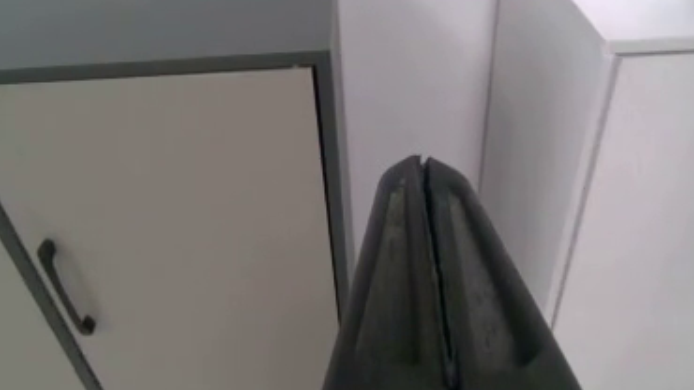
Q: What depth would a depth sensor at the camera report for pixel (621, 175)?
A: 42.2 centimetres.
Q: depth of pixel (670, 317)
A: 52.2 centimetres.
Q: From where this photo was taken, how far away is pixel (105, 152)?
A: 41.5 centimetres.
